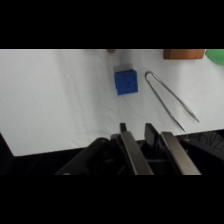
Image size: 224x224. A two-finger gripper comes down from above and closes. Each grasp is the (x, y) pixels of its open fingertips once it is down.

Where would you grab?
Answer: [[112, 83], [139, 80]]

